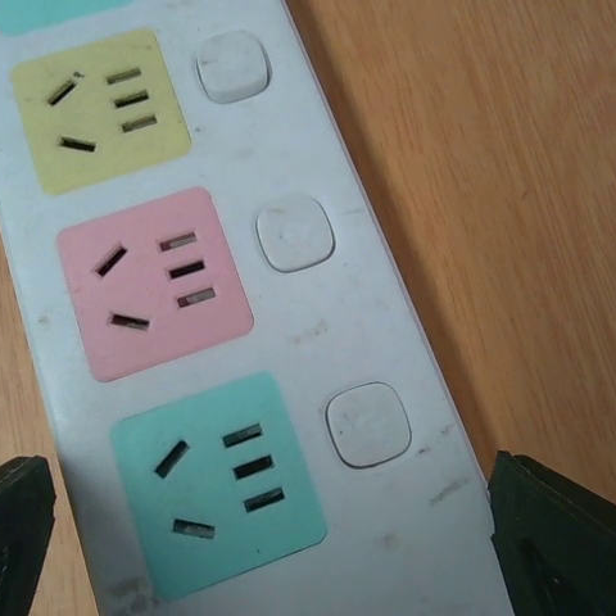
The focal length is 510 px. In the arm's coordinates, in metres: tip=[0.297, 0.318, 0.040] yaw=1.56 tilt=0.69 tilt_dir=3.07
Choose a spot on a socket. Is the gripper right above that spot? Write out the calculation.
Socket: pixel (222, 497)
Going straight down, the gripper lands at: (269, 483)
Gap right in the image ≈ -0.009 m
Gap up in the image ≈ -0.003 m
Image right, in the arm's axes = (cos(yaw), sin(yaw)) = (cos(1.56), sin(1.56)) = (0.011, 1.000)
Image up, in the arm's axes = (-sin(yaw), cos(yaw)) = (-1.000, 0.011)
Move = gap right * image right + gap up * image up = -0.009 * (0.011, 1.000) + (-0.003) * (-1.000, 0.011) = (0.003, -0.009) m
Target = tip + move = (0.297, 0.318) + (0.003, -0.009) = (0.300, 0.309) m
Length of the move = sqrt(0.003^2 + (-0.009)^2) = 0.009 m
Lined up (within 0.02 m)? 0.009 < 0.02, so yes
